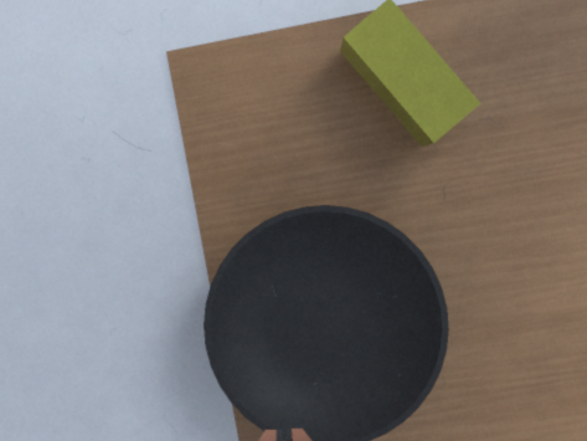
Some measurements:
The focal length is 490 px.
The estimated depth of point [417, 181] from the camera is 24.6 centimeters.
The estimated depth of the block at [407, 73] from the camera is 21.9 centimeters.
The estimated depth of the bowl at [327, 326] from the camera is 24.8 centimeters.
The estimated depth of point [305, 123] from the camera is 24.5 centimeters.
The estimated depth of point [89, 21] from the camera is 24.5 centimeters.
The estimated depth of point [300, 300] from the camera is 24.8 centimeters.
